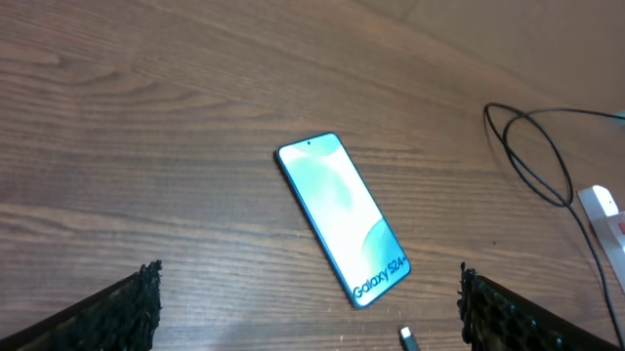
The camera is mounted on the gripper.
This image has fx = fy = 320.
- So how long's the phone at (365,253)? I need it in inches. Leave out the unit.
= 6.2
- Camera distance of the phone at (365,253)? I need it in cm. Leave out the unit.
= 28.6
